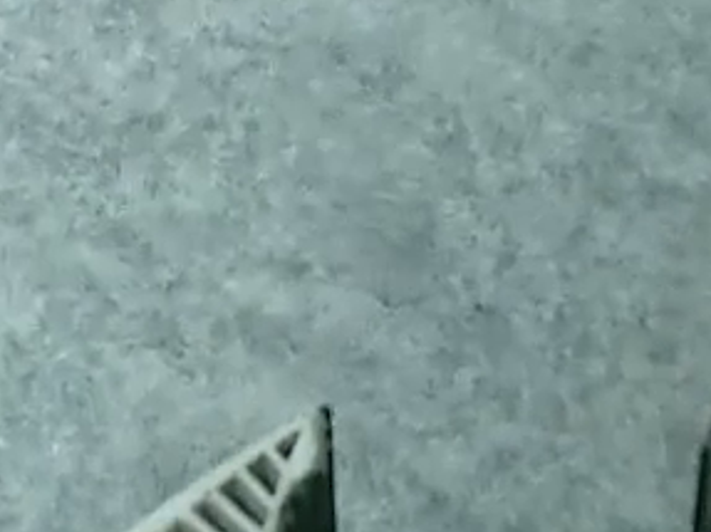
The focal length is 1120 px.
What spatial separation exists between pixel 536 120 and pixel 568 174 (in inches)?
0.56

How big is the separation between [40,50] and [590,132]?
0.364 ft

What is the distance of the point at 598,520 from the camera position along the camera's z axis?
0.586 ft

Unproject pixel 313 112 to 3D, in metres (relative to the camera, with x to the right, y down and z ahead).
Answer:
(-0.008, -0.030, 0.222)

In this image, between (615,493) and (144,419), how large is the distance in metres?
0.078

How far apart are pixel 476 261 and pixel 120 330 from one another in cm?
6.4

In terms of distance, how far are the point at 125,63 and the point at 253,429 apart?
84 millimetres

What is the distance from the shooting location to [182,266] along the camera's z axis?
0.668ft

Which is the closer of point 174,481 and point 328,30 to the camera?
point 174,481

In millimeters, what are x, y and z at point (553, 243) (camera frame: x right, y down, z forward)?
(37, -4, 206)

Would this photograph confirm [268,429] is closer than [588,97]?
Yes

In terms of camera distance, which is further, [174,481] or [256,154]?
[256,154]

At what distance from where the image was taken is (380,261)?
204 mm

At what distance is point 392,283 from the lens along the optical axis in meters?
0.202

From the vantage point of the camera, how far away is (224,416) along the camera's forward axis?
18.9 centimetres

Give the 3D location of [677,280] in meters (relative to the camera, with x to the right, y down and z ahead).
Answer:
(0.059, 0.003, 0.201)

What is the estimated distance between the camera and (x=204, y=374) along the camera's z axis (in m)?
0.193

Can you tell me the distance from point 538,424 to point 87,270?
0.084 m

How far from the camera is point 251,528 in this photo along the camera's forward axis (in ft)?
0.343

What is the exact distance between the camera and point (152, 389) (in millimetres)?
192

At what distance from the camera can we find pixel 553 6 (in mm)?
238
